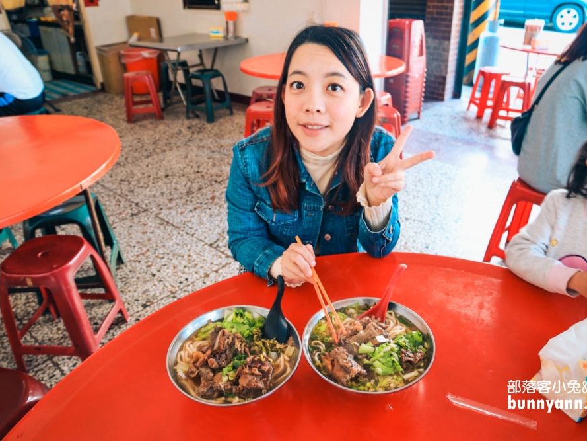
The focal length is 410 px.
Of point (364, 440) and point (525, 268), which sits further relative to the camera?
point (525, 268)

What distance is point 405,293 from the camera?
3.38 feet

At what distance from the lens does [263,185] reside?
1284 millimetres

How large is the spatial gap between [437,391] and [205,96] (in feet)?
16.3

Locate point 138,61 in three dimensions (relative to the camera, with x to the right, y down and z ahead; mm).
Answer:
(-2339, -2402, 6257)

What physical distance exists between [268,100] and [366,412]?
12.4 feet

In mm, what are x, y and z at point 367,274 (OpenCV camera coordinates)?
(200, 144, 1100)

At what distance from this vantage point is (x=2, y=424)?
41.4 inches

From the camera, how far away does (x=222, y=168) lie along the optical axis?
13.4 feet

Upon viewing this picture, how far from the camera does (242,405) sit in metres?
0.72

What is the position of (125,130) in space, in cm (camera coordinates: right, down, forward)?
(-210, -113, 518)

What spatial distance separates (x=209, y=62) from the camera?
19.9 feet

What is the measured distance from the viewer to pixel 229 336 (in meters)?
0.83

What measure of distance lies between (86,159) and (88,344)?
2.63 feet

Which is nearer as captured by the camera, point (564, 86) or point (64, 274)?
point (64, 274)

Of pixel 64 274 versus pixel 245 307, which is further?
pixel 64 274

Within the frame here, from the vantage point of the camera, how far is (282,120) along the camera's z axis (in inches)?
50.7

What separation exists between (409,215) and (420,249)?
0.48 meters

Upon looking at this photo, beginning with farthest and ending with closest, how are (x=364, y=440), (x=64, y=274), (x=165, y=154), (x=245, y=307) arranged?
1. (x=165, y=154)
2. (x=64, y=274)
3. (x=245, y=307)
4. (x=364, y=440)

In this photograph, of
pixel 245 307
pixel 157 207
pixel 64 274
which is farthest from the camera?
pixel 157 207

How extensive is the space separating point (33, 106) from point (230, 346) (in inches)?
145

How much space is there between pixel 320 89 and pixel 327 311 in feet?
1.91

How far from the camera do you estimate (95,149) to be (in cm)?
192
